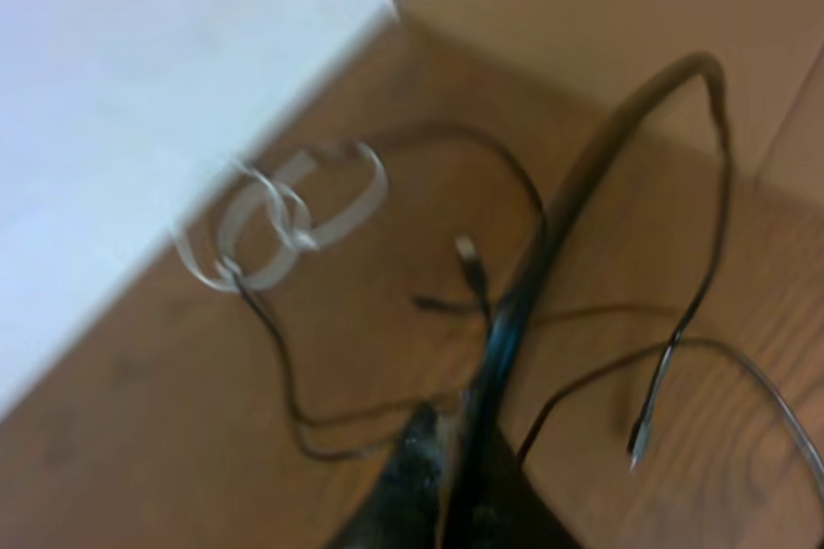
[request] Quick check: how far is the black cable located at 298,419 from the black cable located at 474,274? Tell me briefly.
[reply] Straight line: 186 millimetres.
